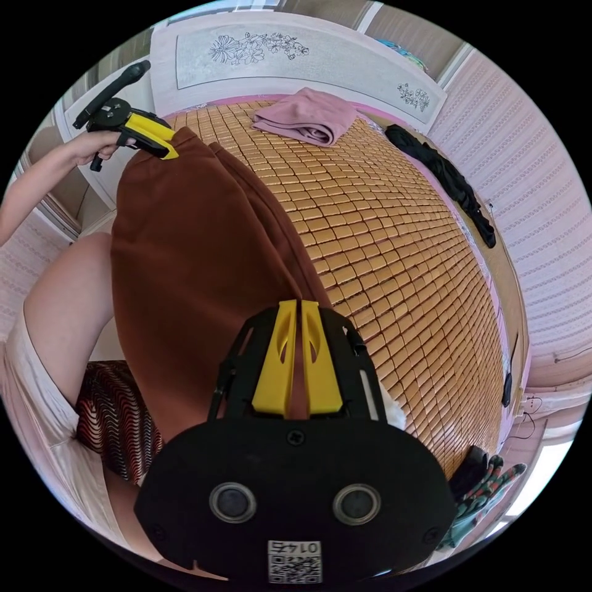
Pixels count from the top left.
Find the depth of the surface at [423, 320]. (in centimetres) Approximately 28.7cm.
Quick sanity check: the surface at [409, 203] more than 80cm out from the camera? nope
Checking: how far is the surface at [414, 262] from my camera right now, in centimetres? I'd estimate 31.2cm.
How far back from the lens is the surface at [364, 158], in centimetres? 38.6cm or so.
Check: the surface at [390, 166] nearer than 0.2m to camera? nope
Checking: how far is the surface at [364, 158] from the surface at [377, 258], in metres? About 0.368m apart.
